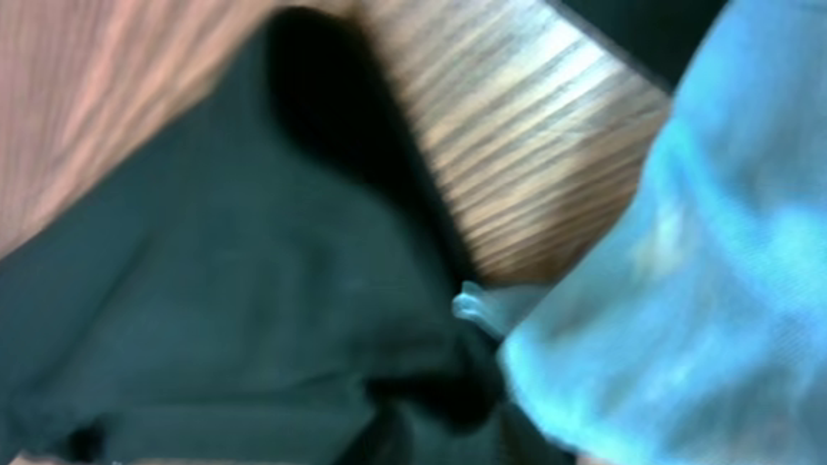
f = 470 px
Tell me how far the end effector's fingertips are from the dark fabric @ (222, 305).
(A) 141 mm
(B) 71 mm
(A) 141 mm

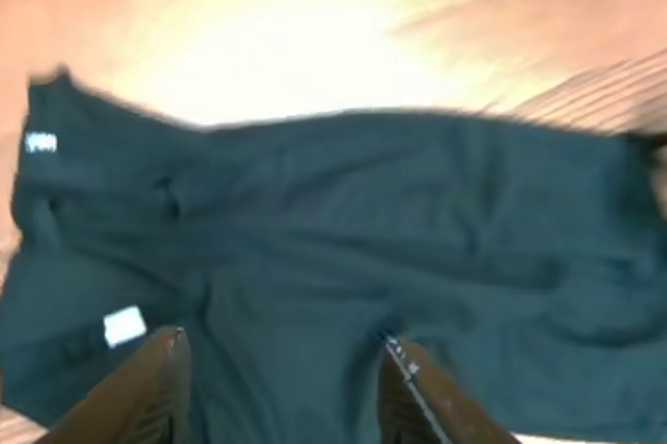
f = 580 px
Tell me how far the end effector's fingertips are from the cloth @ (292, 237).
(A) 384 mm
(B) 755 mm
(A) 384 mm

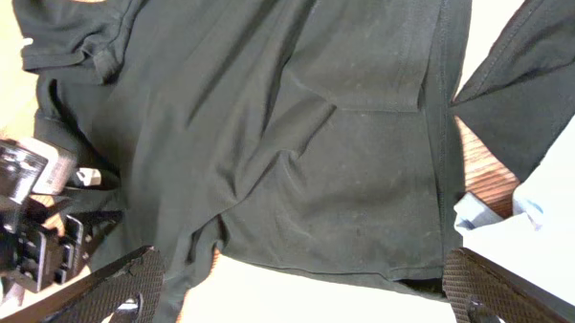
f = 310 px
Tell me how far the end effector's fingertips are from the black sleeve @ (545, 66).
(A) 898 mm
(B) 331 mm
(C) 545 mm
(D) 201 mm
(D) 201 mm

